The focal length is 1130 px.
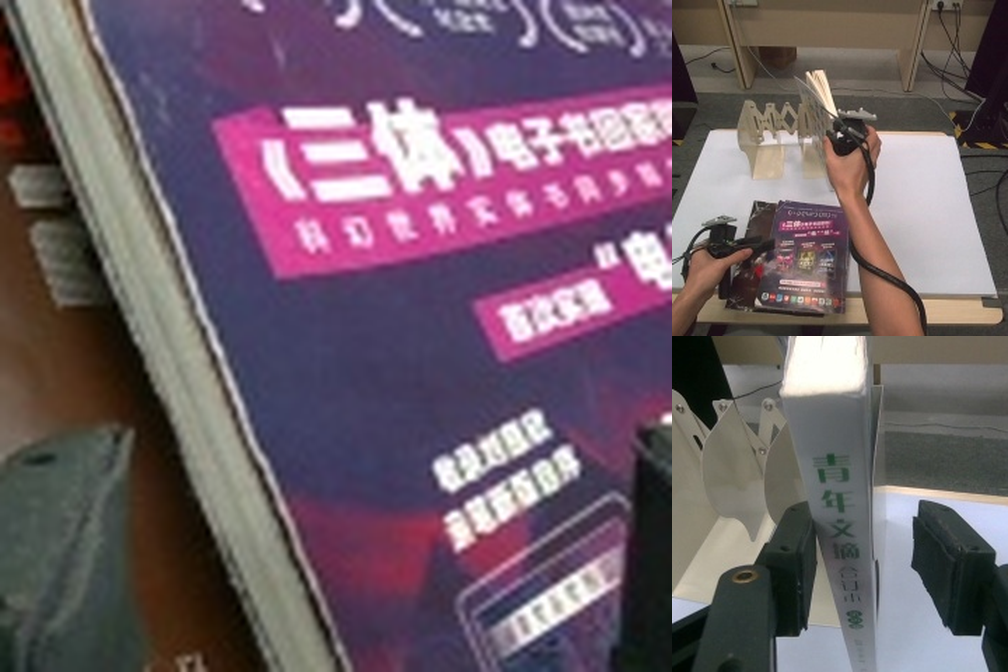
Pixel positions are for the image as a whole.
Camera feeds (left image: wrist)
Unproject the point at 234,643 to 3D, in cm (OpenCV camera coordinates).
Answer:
(-1.2, 3.8, 13.4)

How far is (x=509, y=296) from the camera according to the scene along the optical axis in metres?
0.168

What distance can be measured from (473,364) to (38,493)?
81 mm

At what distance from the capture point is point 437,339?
153mm

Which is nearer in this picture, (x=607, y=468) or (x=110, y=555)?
(x=110, y=555)

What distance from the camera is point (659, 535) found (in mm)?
95

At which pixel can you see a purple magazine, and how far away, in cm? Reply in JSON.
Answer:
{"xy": [514, 250], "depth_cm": 17.5}

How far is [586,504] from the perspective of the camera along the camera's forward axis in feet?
0.505

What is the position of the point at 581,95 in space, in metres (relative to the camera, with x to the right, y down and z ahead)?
(0.045, -0.044, 0.212)

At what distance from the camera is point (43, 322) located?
14.4 centimetres

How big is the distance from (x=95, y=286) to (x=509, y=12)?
0.340 feet

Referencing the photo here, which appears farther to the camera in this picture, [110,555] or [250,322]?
[250,322]

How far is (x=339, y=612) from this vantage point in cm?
11.7

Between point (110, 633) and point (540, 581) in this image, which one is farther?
point (540, 581)

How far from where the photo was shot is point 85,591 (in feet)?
0.259

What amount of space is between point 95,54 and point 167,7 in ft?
0.066

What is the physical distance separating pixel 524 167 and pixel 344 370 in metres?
0.067

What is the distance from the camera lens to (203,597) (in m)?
0.135
